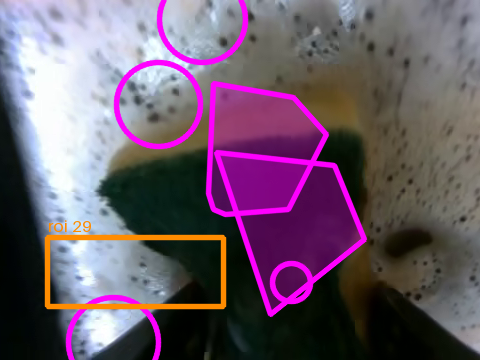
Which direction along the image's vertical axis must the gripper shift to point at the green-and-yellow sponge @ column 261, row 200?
Shift up, then it points at the green-and-yellow sponge @ column 261, row 200.
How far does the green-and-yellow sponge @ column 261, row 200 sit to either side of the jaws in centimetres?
That's 0.5 cm to the left.
